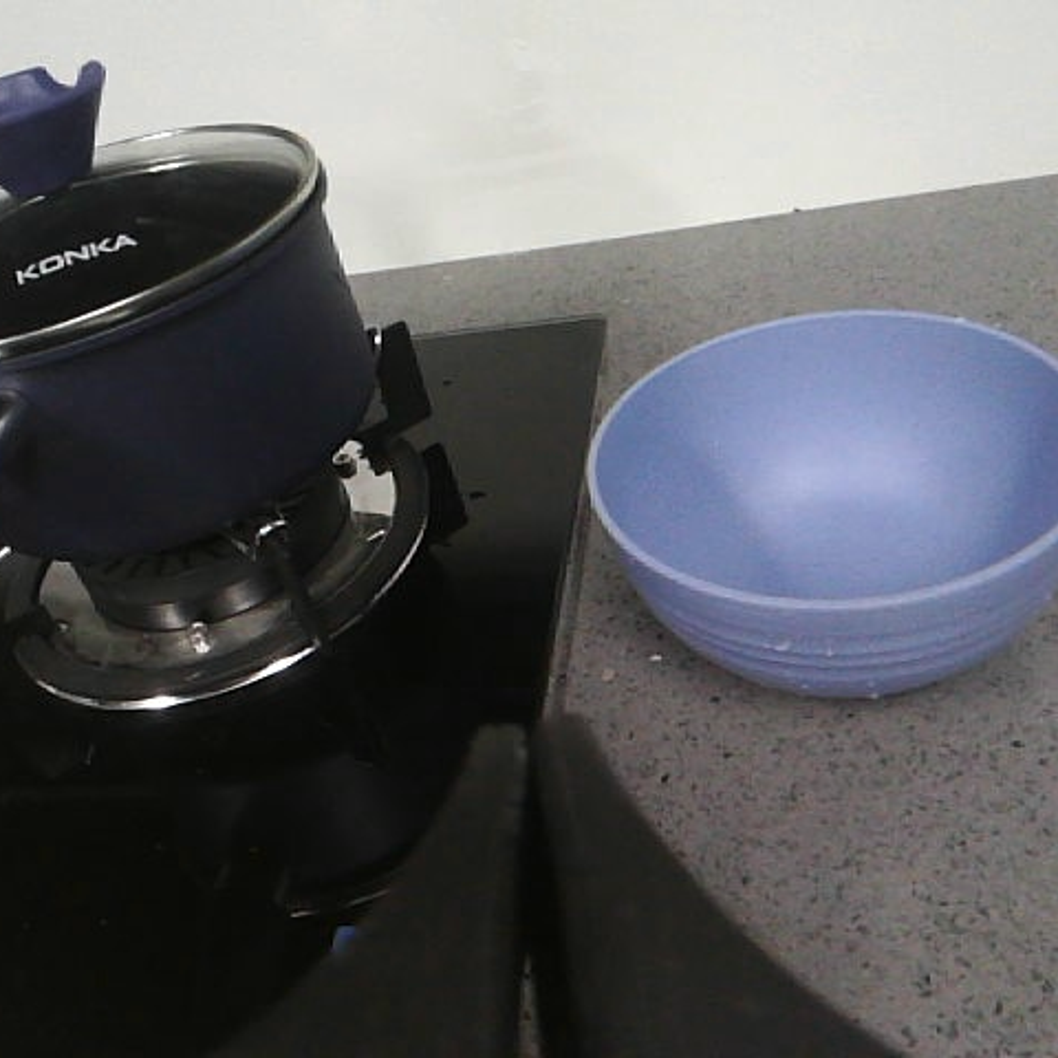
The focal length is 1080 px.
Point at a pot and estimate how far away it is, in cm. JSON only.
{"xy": [117, 342], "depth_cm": 31.8}
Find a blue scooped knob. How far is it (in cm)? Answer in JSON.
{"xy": [25, 126], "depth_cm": 33.9}
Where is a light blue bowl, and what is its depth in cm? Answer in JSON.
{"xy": [847, 501], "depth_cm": 39.5}
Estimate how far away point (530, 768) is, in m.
0.101
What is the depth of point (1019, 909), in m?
0.276
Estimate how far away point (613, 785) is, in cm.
9.8
